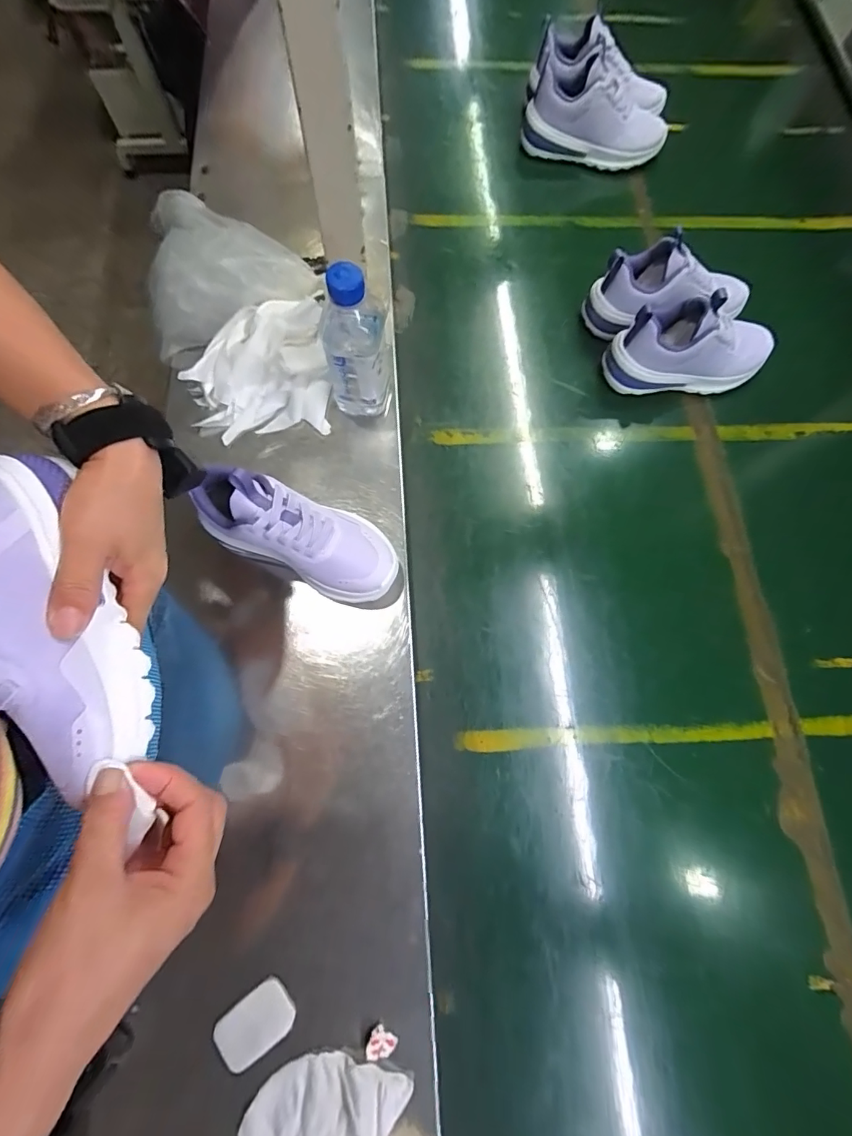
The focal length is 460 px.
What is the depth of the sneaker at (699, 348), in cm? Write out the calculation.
Edges: (602, 372), (772, 333)
Physical span across the line of sight: about 20.8 cm
Span in the image = sqrt((772 - 602)^2 + (372 - 333)^2) = 174 px
Depth = focal length * physical span / span in the image = 460 * 20.8 / 174 = 55.0 cm
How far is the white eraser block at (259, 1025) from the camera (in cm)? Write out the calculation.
Edges: (220, 1056), (291, 997)
Physical span across the line of sight: about 7.4 cm
Span in the image = sqrt((291 - 220)^2 + (1056 - 997)^2) = 92 px
Depth = focal length * physical span / span in the image = 460 * 7.4 / 92 = 37.0 cm
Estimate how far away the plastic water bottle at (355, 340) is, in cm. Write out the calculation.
Edges: (345, 260), (363, 417)
Physical span across the line of sight: about 16.1 cm
Span in the image = sqrt((363 - 345)^2 + (417 - 260)^2) = 158 px
Depth = focal length * physical span / span in the image = 460 * 16.1 / 158 = 46.9 cm
